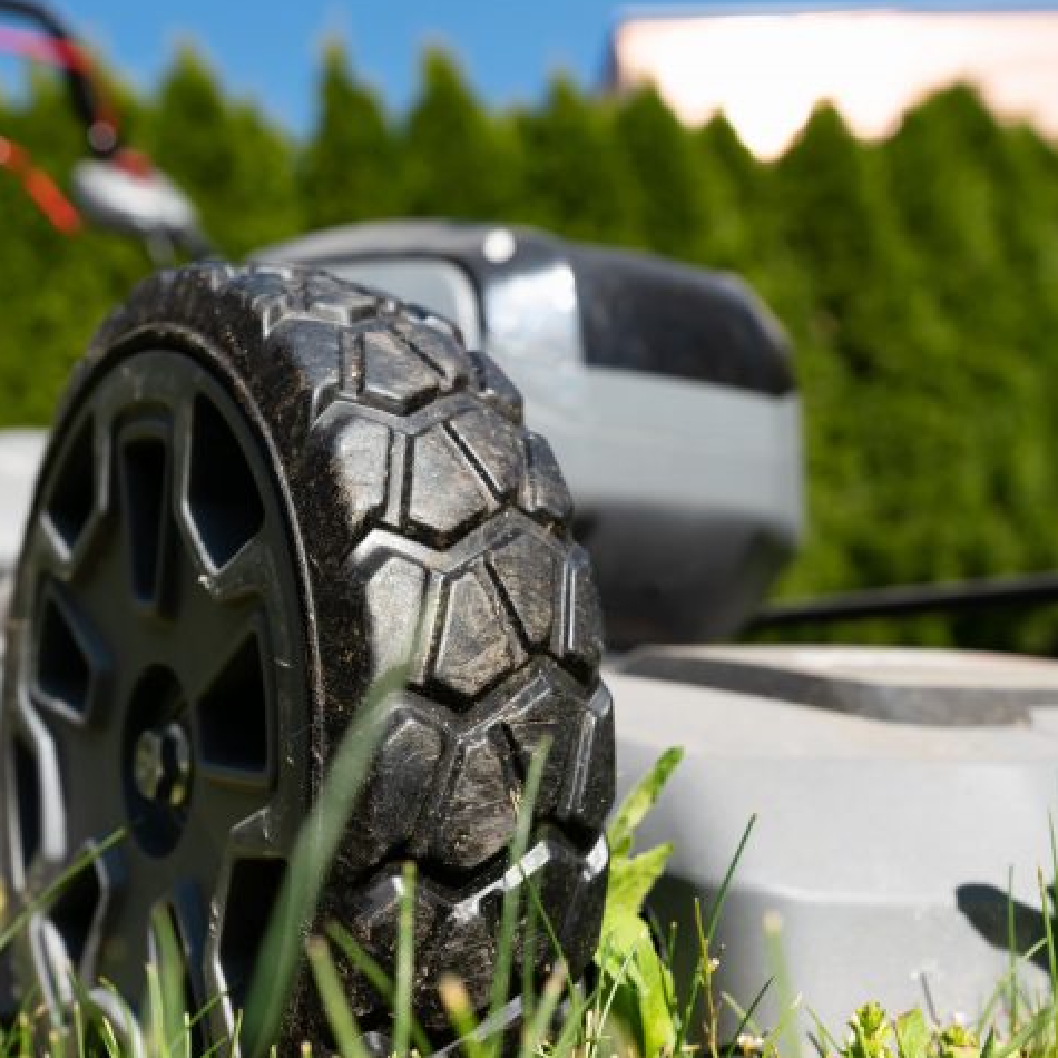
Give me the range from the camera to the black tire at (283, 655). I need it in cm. 54.2
